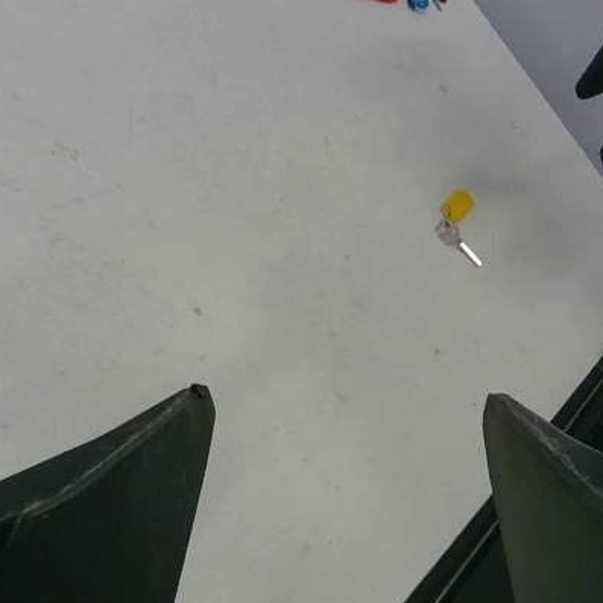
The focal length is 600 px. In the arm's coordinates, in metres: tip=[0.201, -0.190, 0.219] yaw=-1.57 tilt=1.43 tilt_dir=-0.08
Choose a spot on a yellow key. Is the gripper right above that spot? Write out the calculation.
Yellow key: pixel (456, 207)
Spot straight below the gripper: (142, 537)
Gap right in the image ≈ 0.216 m
Gap up in the image ≈ 0.315 m
Image right, in the arm's axes = (cos(yaw), sin(yaw)) = (cos(-1.57), sin(-1.57)) = (0.001, -1.000)
Image up, in the arm's axes = (-sin(yaw), cos(yaw)) = (1.000, 0.001)
Move = gap right × image right + gap up × image up = 0.216 × (0.001, -1.000) + 0.315 × (1.000, 0.001) = (0.315, -0.216) m
New position = tip + move = (0.201, -0.190) + (0.315, -0.216) = (0.516, -0.406) m
Distance to move = √(0.315² + (-0.216)²) = 0.382 m
Lined up (within 0.02 m)? 0.382 ≥ 0.02, so no
